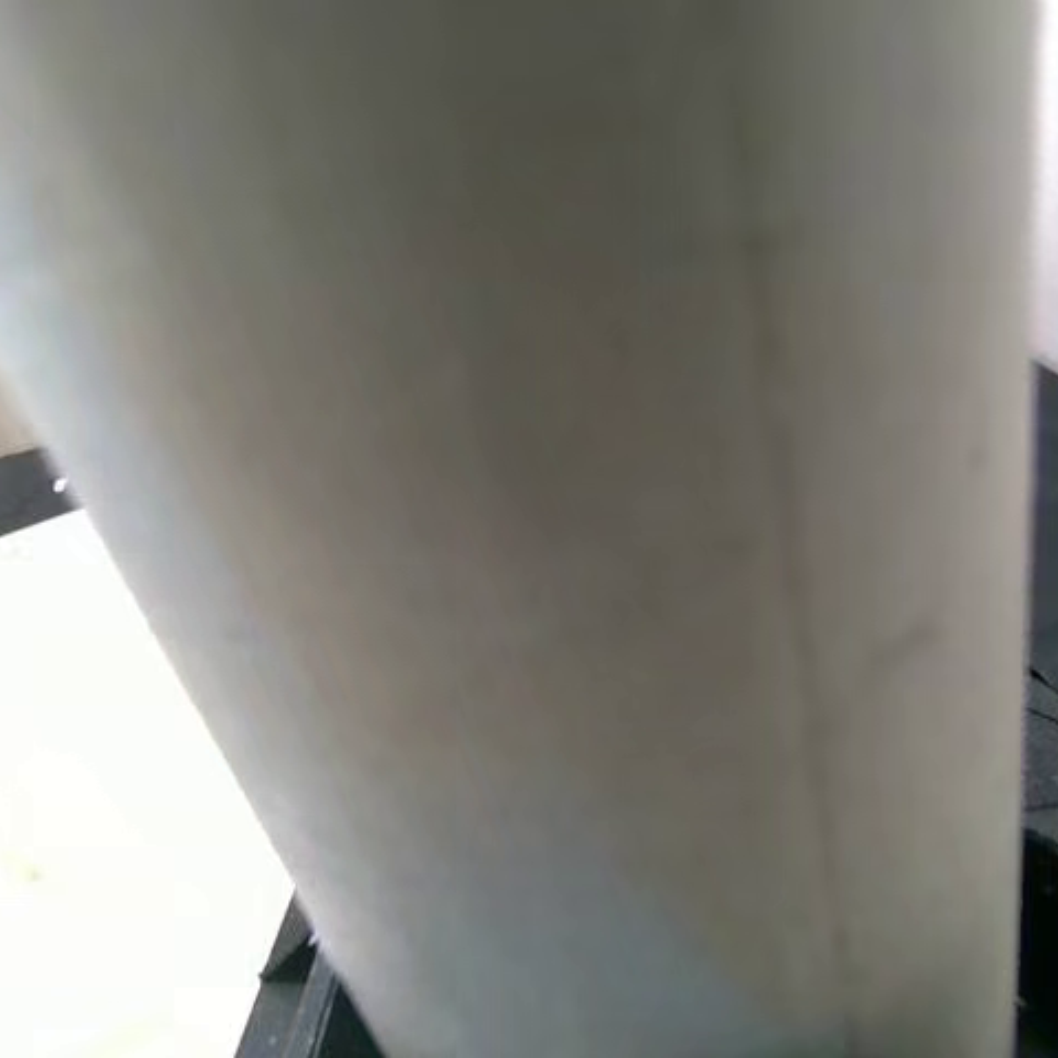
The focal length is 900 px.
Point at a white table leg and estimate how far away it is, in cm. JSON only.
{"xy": [534, 532], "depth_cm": 4.6}
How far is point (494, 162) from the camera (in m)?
0.039
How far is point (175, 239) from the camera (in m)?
0.041
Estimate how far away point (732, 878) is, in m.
0.056
